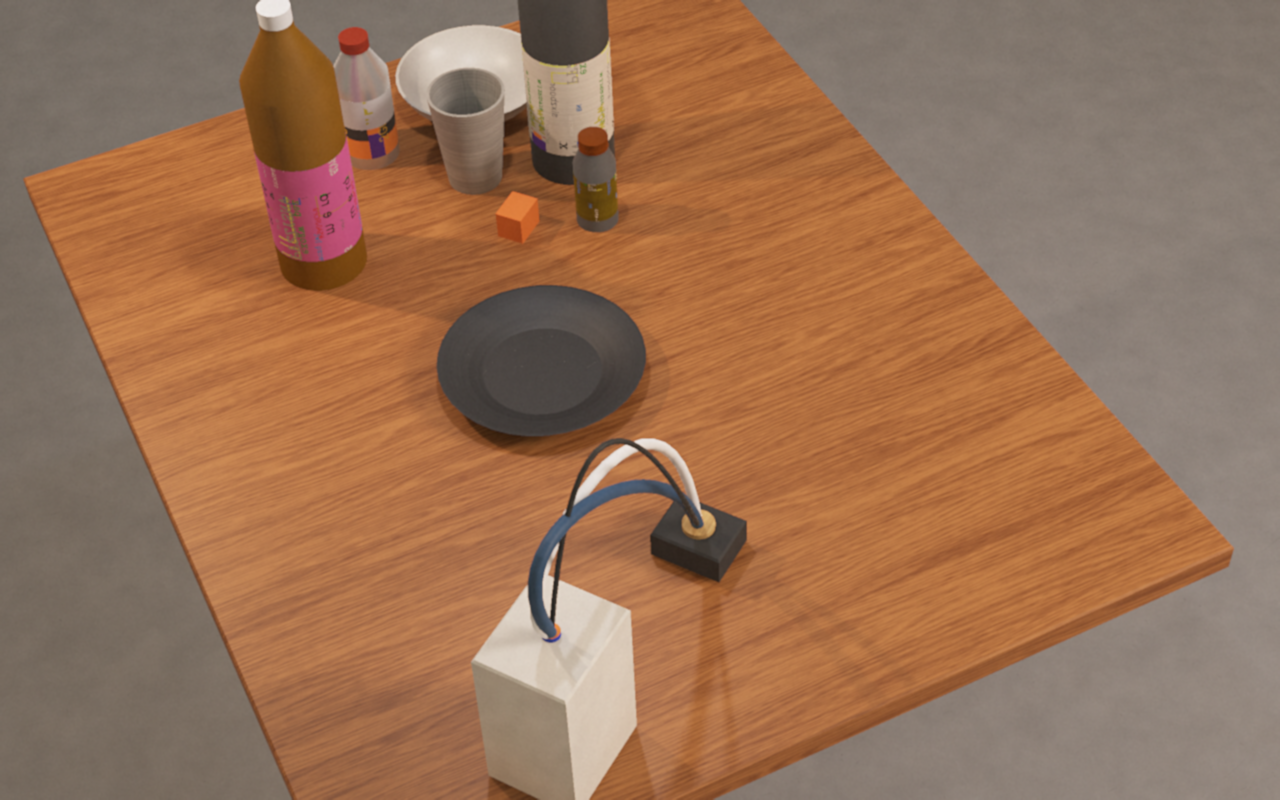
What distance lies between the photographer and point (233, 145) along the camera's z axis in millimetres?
2151

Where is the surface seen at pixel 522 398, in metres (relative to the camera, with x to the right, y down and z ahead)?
(-0.110, -0.001, 1.882)

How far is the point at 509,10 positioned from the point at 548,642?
7.973 ft

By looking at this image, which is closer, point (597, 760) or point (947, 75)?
point (597, 760)

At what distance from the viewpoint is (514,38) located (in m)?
2.203

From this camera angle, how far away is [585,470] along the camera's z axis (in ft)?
4.710

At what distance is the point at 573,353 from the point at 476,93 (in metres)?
0.324

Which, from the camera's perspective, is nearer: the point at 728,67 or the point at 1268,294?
the point at 728,67

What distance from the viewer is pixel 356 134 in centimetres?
208.2

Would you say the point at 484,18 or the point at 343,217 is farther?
the point at 484,18

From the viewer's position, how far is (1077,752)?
2619 millimetres

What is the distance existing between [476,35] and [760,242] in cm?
43.2

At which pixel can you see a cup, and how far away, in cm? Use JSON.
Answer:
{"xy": [469, 127], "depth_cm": 200.7}

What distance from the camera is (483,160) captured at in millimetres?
2049

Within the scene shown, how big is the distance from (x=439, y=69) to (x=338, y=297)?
0.351 metres

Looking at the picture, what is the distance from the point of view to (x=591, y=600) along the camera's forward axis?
152.6cm

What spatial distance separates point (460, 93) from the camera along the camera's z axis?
2063mm

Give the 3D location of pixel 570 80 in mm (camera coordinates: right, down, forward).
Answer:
(-69, -316, 1991)
